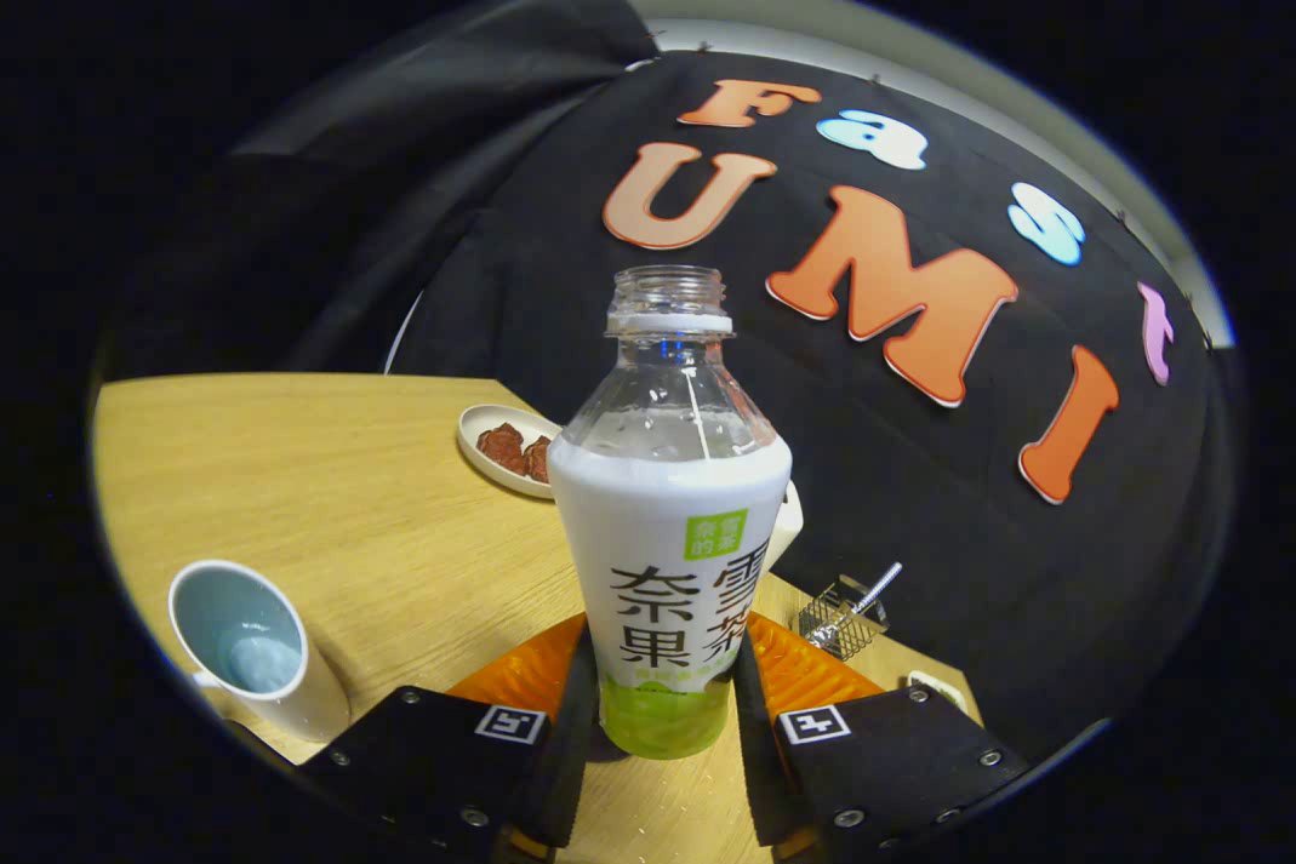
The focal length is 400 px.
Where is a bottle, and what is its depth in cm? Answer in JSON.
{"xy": [666, 458], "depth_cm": 7.5}
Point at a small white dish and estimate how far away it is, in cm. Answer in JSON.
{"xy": [483, 419], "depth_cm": 47.7}
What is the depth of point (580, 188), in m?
0.654
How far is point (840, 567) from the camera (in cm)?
53.9
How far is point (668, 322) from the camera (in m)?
0.080
